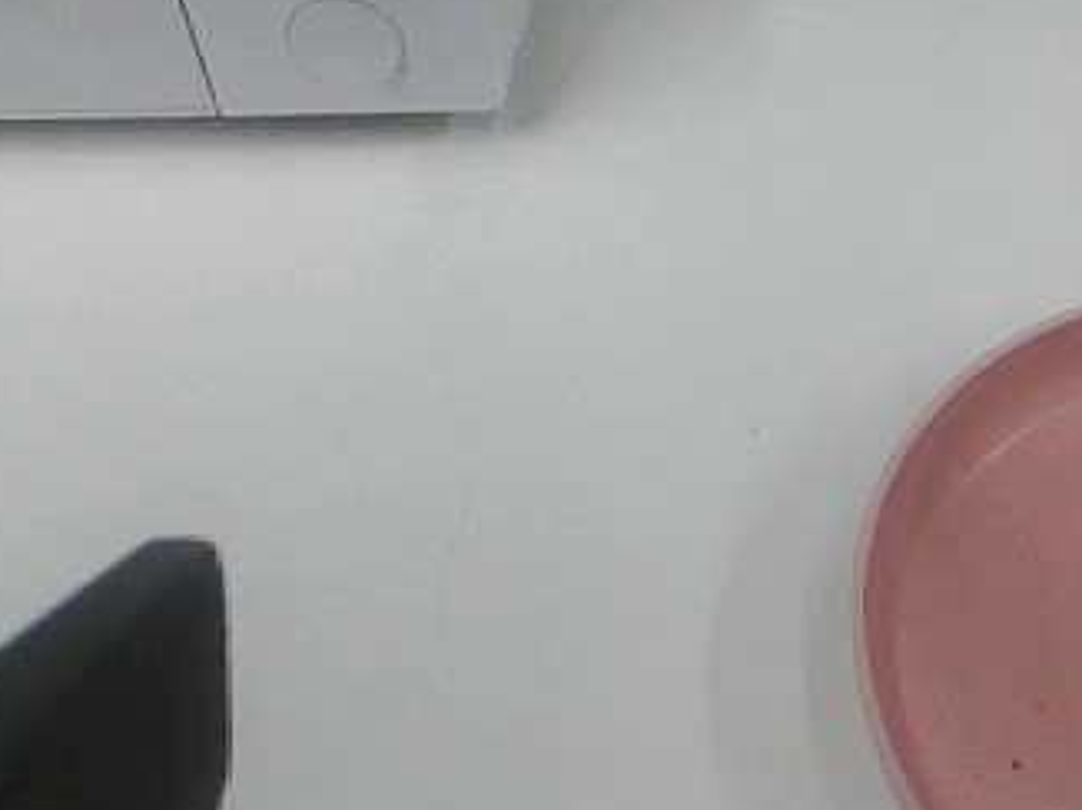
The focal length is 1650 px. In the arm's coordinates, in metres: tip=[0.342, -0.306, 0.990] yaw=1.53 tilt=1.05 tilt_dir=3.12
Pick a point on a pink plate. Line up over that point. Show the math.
Pink plate: at (1053, 695)
Where the gripper would land: below the image
Gap right in the image: about 0.077 m
Gap up in the image: about 0.111 m
Image right, in the arm's axes = (cos(yaw), sin(yaw)) = (cos(1.53), sin(1.53)) = (0.041, 0.999)
Image up, in the arm's axes = (-sin(yaw), cos(yaw)) = (-0.999, 0.041)
Move = gap right * image right + gap up * image up = 0.077 * (0.041, 0.999) + 0.111 * (-0.999, 0.041) = (-0.108, 0.081) m
Goal = tip + move = (0.342, -0.306) + (-0.108, 0.081) = (0.234, -0.225) m
Distance to move = sqrt((-0.108)^2 + 0.081^2) = 0.135 m
Lined up before moving (within 0.02 m)? 0.135 >= 0.02, so no
